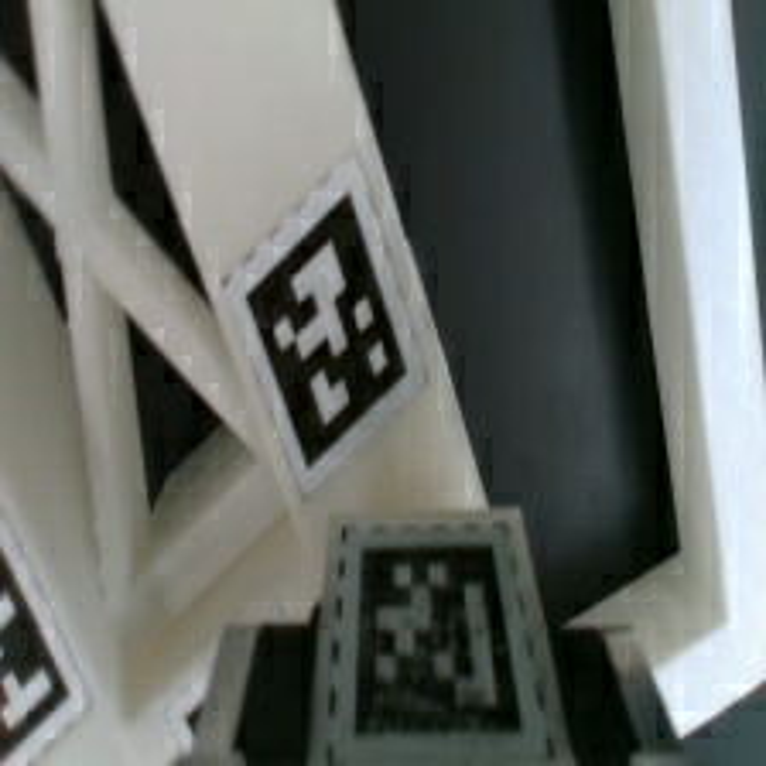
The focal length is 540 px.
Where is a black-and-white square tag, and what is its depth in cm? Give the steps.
Location: (319, 312)
Opposite edges: (249, 355), (401, 301)
Apparent size = sqrt((401 - 249)**2 + (355 - 301)**2) = 161 px
True size ~ 2.8 cm
Distance = focal length * true size / apparent size = 540 * 2.8 / 161 = 9.4 cm
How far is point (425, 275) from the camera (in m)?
0.191
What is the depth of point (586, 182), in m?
0.189
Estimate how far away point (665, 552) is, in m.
0.214
